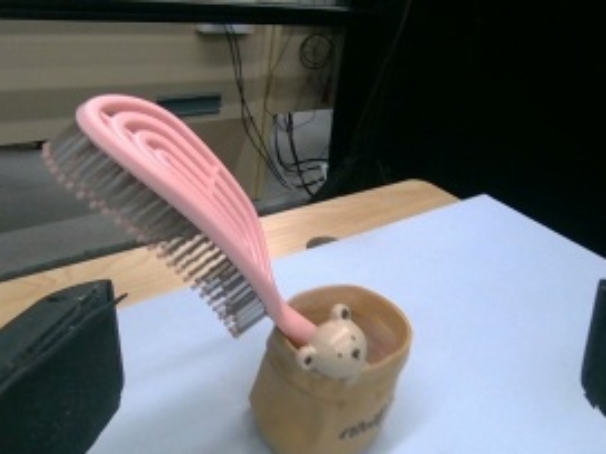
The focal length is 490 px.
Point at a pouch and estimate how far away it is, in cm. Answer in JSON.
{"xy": [327, 426], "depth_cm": 24.9}
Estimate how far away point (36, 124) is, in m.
1.252
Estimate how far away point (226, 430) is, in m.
0.288
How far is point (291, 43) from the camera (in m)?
1.585
